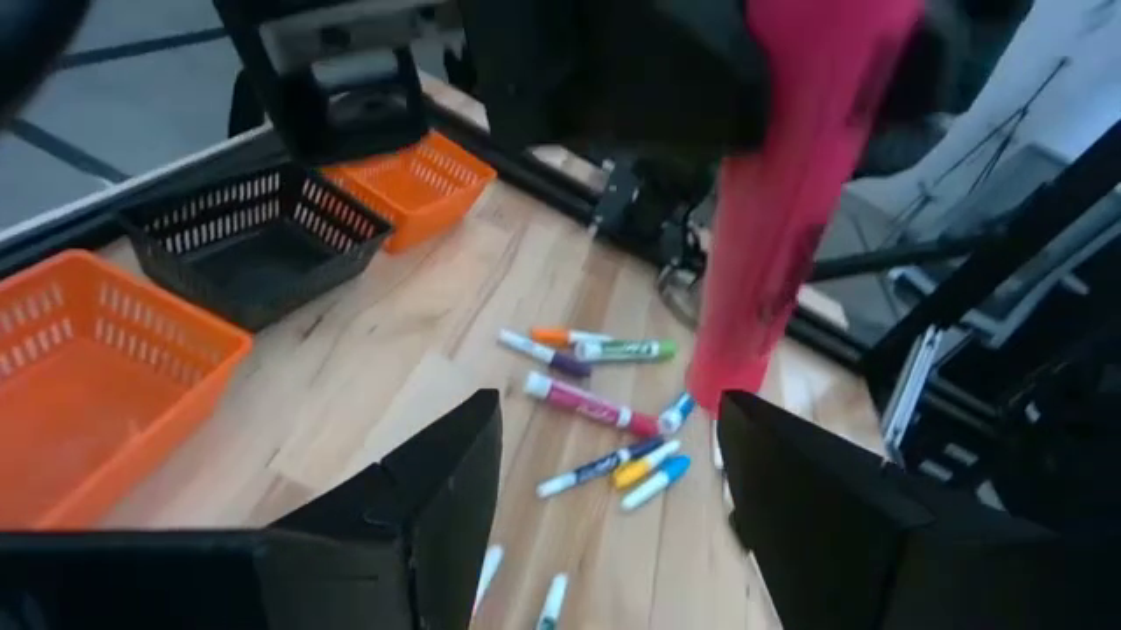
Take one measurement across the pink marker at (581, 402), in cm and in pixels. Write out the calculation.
Actual size ≈ 12.3 cm
Edge pixels: (526, 382), (658, 430)
Apparent size = √((658 − 526)² + (430 − 382)²) = 140 px
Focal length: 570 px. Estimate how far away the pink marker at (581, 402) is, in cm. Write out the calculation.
Distance = focal length × actual size ÷ apparent size = 570 × 12.3 ÷ 140 = 50.1 cm
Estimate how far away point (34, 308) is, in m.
0.307
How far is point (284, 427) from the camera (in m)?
0.354
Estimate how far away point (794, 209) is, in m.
0.090
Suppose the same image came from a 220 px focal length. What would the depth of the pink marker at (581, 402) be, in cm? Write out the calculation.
Distance = focal length × actual size ÷ apparent size = 220 × 12.3 ÷ 140 = 19.3 cm
